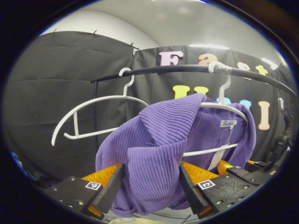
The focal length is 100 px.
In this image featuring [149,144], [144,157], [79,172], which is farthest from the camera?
[79,172]

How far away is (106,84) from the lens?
97.6 cm

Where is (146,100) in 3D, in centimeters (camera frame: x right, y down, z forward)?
(-2.8, -13.5, 106.3)

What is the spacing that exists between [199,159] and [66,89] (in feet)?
3.401

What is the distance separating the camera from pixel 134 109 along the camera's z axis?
3.636 ft

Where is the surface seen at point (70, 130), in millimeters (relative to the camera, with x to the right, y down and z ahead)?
(-703, 184, 658)

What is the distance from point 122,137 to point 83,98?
3.009 ft

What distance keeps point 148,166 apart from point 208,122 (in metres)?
0.137

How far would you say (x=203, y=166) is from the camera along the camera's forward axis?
0.550 ft

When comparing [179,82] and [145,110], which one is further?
[179,82]

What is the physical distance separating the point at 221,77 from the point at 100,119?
54.81 inches

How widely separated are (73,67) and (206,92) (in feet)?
4.447

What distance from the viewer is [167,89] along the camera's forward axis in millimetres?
1035

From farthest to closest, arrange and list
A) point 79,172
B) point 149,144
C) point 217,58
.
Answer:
1. point 217,58
2. point 79,172
3. point 149,144

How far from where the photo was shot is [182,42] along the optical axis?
2.606m

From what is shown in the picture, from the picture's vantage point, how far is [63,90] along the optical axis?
624mm

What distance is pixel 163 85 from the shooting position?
41.69 inches

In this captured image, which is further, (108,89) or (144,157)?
(108,89)

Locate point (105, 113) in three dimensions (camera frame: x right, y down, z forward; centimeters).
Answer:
(-46.3, 2.3, 97.4)

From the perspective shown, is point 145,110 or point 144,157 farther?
point 145,110

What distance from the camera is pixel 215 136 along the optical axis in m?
0.167

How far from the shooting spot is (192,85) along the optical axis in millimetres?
946

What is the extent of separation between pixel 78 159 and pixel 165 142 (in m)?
1.067
